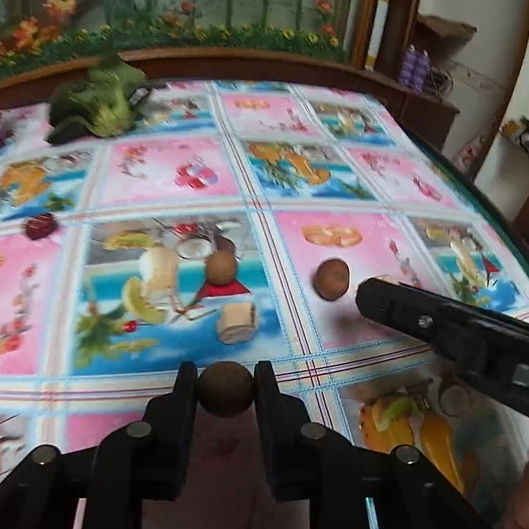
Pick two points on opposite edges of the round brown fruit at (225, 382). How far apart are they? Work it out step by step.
Physical size ≈ 2.1 cm
Opposite edges: (225, 361), (225, 417)
Apparent size = 417 - 361 = 56 px
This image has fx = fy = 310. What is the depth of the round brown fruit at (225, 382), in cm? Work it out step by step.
Distance from the camera = focal length · physical size / apparent size = 310 · 2.1 / 56 = 11.6 cm
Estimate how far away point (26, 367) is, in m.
0.15
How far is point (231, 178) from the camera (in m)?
0.28
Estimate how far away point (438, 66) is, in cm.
93.1
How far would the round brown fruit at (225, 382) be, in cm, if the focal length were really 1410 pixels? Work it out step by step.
Distance from the camera = focal length · physical size / apparent size = 1410 · 2.1 / 56 = 52.9 cm
